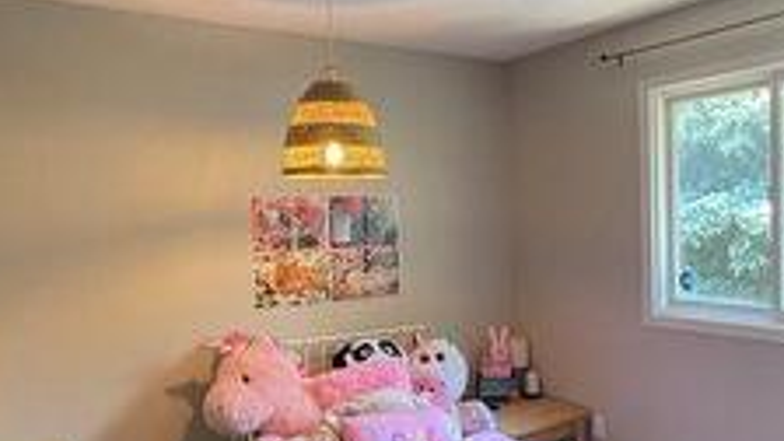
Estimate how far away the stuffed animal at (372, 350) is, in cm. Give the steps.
Endpoints: (330, 360), (403, 350)
True size ≈ 35.5 cm
Apparent size = √((403 - 330)² + (360 - 350)²) = 74 px
Focal length ≈ 740 px
Distance = focal length × true size / apparent size = 740 × 35.5 / 74 = 355.0 cm
